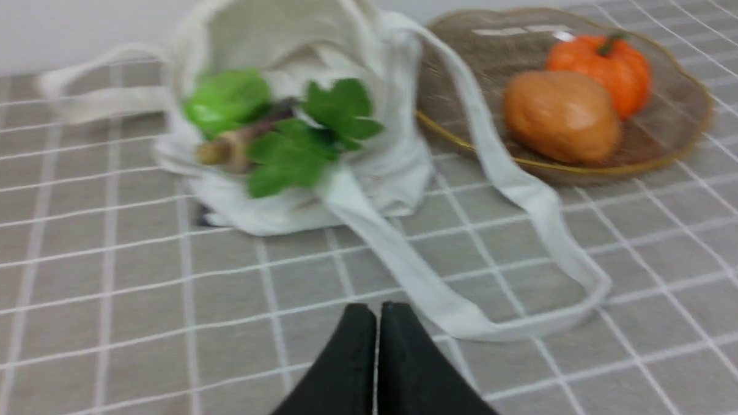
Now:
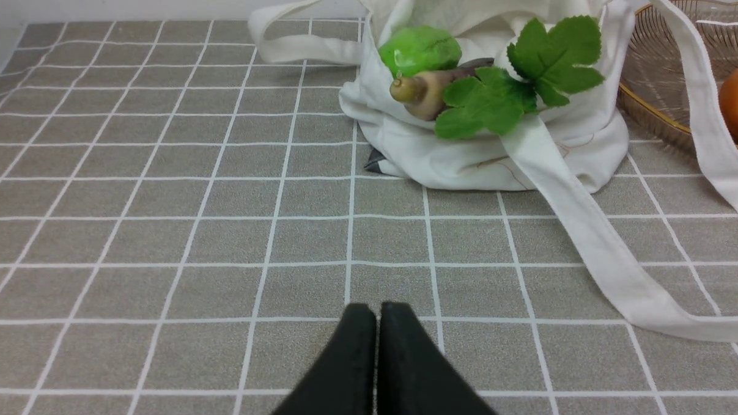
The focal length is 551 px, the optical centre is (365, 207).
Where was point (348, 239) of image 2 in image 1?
[187, 304]
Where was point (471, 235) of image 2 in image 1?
[306, 275]
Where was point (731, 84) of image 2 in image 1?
[506, 96]
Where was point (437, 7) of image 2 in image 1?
[245, 48]
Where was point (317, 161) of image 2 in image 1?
[144, 223]
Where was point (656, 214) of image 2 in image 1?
[463, 226]
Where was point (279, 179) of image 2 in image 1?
[105, 250]
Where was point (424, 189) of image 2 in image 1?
[256, 237]
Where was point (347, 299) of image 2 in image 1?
[193, 370]
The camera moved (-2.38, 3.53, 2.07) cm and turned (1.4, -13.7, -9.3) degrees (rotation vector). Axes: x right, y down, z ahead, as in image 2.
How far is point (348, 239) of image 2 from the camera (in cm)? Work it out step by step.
Match in image 1: (187, 304)
Lens distortion: small
With the camera's turn undone = (187, 304) rotated by (-1.4, 13.7, 9.3) degrees = (310, 294)
Disparity in y = 294 - 239 = 55 px
Pixels from centre = 294 - 207 = 87 px
Depth = (focal length * move down - pixels from centre * move ahead) / disparity = (551 * 3.53 - 87 * 2.07) / 55 = (1945.03 - 180.09) / 55 = 1764.94 / 55 = 32.1 cm
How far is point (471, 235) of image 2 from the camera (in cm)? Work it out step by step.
Match in image 1: (306, 275)
Lens distortion: small
With the camera's turn undone = (306, 275) rotated by (-1.4, 13.7, 9.3) degrees = (426, 289)
Disparity in y = 289 - 235 = 54 px
Pixels from centre = 289 - 207 = 82 px
Depth = (focal length * move down - pixels from centre * move ahead) / disparity = (551 * 3.53 - 82 * 2.07) / 54 = (1945.03 - 169.74) / 54 = 1775.29 / 54 = 32.9 cm
